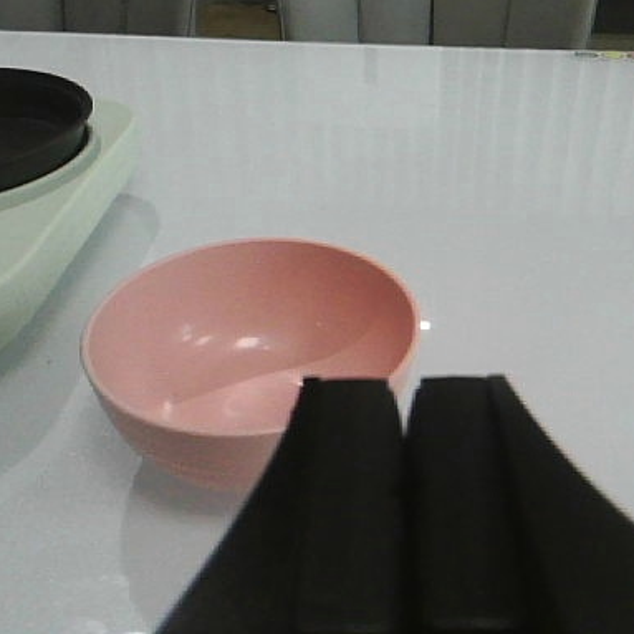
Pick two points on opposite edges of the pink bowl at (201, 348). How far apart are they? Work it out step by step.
Physical span ≈ 13.0 cm
Edge pixels: (116, 426), (375, 264)
Span in the image = √((375 - 116)² + (426 - 264)²) = 305 px
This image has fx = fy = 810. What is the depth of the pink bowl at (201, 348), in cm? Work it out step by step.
Depth = focal length · physical span / span in the image = 810 · 13.0 / 305 = 34.5 cm
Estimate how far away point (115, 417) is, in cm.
29.5
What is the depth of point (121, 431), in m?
0.30
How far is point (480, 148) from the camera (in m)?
0.65
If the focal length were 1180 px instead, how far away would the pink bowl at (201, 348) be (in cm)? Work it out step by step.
Depth = focal length · physical span / span in the image = 1180 · 13.0 / 305 = 50.3 cm
